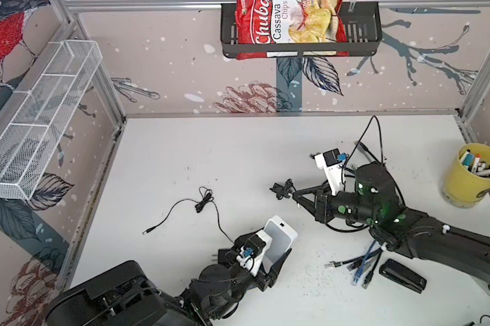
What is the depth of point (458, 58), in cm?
112.0
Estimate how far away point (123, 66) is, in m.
1.140
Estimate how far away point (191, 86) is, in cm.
121.1
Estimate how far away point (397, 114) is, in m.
1.281
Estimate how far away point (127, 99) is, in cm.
124.4
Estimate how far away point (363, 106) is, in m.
1.281
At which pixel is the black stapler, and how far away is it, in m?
(392, 269), 0.856 m
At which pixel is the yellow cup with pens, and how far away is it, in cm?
(476, 168), 93.7 cm
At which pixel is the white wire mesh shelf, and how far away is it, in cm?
(24, 147), 74.6 cm
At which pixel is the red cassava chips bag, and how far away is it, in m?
(265, 13), 0.906 m
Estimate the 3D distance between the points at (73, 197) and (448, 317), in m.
1.011
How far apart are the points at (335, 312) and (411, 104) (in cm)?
76.7
